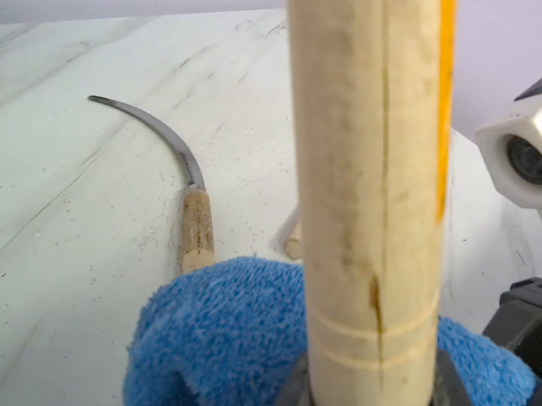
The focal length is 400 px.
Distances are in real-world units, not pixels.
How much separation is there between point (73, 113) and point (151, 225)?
0.488 ft

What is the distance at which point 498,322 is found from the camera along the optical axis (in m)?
0.14

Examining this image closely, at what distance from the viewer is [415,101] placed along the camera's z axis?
4.5cm

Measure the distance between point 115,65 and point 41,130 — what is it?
0.13 metres

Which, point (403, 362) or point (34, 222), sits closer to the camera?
point (403, 362)

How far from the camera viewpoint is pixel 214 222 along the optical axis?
0.39 metres

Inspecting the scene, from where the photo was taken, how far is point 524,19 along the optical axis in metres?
0.53

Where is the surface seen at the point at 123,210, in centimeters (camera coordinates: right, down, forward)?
(-11.3, 0.2, 37.7)

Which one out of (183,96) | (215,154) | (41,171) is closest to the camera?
(41,171)

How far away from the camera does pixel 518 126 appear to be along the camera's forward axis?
0.351ft

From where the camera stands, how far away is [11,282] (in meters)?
0.32

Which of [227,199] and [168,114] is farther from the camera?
[168,114]

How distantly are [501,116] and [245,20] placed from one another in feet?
2.05

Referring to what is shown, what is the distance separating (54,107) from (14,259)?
0.16 meters

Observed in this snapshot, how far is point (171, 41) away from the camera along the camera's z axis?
57.5cm

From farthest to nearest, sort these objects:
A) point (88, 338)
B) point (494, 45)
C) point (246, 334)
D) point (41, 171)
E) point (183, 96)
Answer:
point (494, 45), point (183, 96), point (41, 171), point (88, 338), point (246, 334)

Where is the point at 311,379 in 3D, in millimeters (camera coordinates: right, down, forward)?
(8, 27, 72)

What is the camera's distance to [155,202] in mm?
389

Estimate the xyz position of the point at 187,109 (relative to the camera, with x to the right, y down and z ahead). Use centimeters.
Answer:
(-8.7, -10.1, 48.4)

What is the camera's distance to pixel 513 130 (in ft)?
0.36

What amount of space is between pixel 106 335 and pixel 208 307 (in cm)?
22.3

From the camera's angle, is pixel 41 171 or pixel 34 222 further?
pixel 41 171

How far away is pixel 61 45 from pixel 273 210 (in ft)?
1.00
